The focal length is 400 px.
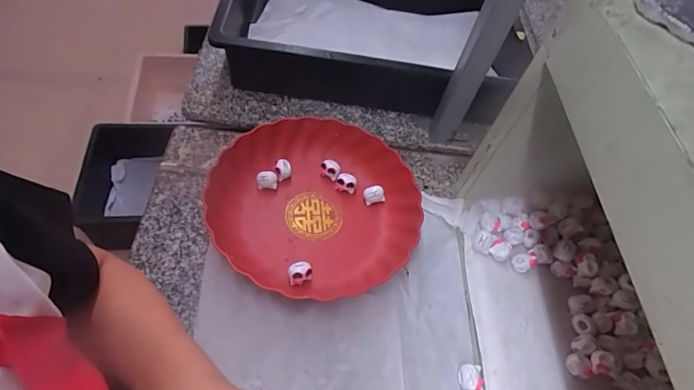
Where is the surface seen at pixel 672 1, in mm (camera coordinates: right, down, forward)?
(231, -137, 293)

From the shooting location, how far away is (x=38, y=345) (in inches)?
8.01

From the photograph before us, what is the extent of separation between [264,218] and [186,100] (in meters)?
0.227

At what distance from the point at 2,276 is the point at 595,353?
487mm

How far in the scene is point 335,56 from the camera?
53.6 cm

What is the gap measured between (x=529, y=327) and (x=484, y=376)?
8.0cm

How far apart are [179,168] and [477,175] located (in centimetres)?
37.9

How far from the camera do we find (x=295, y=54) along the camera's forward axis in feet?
1.737

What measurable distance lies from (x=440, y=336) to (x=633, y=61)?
304mm

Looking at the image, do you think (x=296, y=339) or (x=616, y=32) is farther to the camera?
(x=296, y=339)

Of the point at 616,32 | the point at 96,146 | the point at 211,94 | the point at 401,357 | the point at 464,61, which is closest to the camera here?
the point at 616,32

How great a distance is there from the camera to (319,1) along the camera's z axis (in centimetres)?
72.9

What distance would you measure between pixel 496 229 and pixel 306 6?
1.694ft

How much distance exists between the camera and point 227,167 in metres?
0.479

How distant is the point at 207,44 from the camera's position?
622mm

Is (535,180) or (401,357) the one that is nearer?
(401,357)

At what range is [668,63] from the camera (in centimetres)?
26.0

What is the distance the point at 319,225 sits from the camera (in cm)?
48.9

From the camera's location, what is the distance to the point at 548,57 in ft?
1.155

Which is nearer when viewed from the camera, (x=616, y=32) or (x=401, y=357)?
(x=616, y=32)

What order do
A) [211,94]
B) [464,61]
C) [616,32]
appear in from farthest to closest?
[211,94] → [464,61] → [616,32]

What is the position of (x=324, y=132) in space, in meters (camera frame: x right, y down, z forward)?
(-0.031, -0.084, 0.536)

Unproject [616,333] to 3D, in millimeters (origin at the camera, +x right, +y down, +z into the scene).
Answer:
(288, 149, 423)
